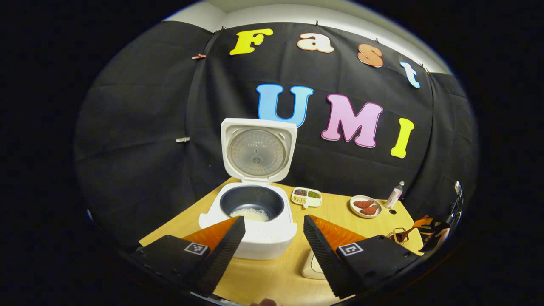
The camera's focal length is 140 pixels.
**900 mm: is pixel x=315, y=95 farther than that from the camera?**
No

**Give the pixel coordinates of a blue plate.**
I can't find the blue plate in this picture.

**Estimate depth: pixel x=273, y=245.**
Somewhere near 221 mm.

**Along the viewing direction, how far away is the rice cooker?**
240 mm or so.

